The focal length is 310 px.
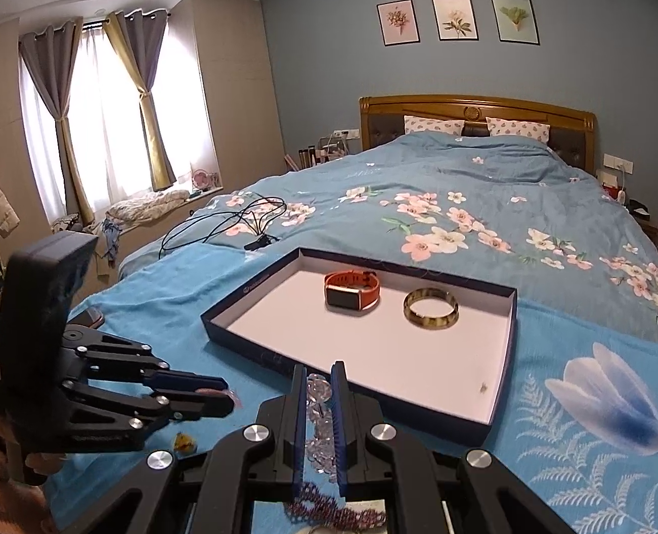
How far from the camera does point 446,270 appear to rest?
0.531 meters

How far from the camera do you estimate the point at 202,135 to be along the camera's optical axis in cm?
236.3

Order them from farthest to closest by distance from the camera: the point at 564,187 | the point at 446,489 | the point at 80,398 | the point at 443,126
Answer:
the point at 443,126 > the point at 564,187 > the point at 80,398 > the point at 446,489

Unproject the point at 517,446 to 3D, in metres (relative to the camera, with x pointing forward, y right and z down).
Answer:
(0.170, 0.143, 0.128)

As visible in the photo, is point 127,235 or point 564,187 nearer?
point 564,187

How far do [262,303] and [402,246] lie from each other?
32.7 cm

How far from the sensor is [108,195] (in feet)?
6.589

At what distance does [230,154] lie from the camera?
8.240ft

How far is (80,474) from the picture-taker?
0.159m

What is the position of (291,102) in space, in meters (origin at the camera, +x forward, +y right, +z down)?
(2.715, -0.349, -1.612)

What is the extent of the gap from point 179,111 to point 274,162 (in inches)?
42.83

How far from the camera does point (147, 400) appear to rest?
143 mm

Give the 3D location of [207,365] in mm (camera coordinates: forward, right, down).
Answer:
(290, -125, 100)

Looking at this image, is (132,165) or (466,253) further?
(132,165)

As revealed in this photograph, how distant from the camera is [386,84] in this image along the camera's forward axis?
2.145m

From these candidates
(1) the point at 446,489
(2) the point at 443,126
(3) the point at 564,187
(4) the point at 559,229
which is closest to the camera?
(1) the point at 446,489

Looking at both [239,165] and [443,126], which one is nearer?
[443,126]

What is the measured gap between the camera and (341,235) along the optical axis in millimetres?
667

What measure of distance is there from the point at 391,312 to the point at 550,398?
0.193m

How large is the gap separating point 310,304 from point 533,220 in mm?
812

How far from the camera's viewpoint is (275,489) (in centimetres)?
5.8

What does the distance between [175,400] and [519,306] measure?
0.348 metres

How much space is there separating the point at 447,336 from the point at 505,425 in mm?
113
